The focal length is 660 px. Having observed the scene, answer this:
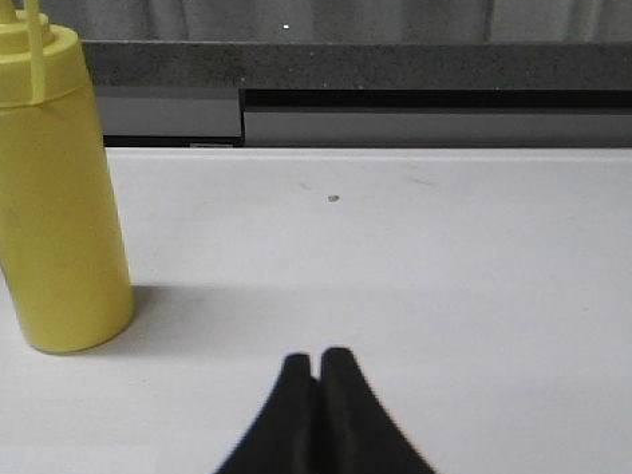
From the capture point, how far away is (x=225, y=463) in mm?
79

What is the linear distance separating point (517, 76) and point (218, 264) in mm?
290

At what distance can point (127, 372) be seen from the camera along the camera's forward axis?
1.148 feet

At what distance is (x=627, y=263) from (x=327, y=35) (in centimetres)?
29.3

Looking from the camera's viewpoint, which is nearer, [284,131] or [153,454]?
[153,454]

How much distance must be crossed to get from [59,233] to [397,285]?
200mm

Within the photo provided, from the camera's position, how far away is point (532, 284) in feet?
1.355

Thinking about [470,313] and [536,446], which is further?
[470,313]

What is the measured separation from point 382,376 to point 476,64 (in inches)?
11.70

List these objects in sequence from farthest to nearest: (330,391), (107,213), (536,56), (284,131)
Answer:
1. (284,131)
2. (536,56)
3. (107,213)
4. (330,391)

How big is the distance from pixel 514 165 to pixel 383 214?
0.140m

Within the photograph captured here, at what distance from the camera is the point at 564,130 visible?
1.902ft

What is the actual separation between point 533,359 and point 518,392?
0.093 ft

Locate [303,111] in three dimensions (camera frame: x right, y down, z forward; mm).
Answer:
(-11, -111, 581)

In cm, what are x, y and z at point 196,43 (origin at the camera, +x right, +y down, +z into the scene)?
(-9.8, -15.8, 53.6)

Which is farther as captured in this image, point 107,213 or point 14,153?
point 107,213

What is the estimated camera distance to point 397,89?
545 millimetres

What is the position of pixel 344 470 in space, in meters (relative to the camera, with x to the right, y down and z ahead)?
(0.003, 0.027, 0.078)

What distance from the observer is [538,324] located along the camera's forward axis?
0.379m

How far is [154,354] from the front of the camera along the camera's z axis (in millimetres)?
362

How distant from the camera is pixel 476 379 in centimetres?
34.4

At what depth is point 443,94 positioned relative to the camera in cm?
58.2

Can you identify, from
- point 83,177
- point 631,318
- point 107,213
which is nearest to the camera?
point 83,177
